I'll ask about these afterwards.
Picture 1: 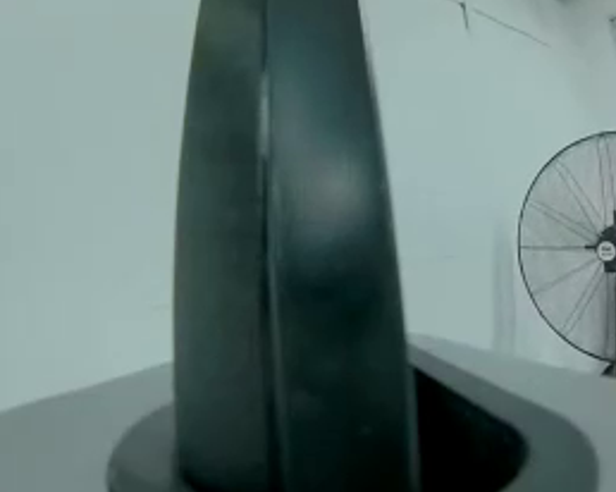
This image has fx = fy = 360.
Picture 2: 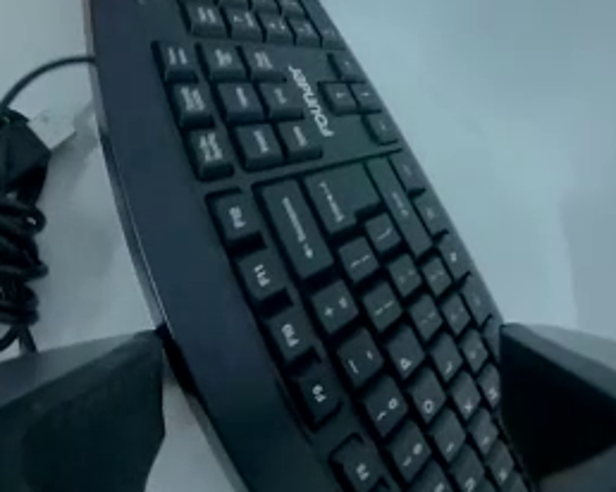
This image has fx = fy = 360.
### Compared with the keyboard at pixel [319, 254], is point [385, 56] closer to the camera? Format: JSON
{"estimate": false}

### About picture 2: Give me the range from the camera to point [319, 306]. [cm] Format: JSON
{"estimate_cm": 12.0}

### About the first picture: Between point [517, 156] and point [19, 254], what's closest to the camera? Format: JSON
{"estimate": "point [19, 254]"}

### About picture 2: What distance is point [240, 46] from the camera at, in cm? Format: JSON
{"estimate_cm": 11.4}

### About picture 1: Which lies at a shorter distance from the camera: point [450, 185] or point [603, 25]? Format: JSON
{"estimate": "point [450, 185]"}

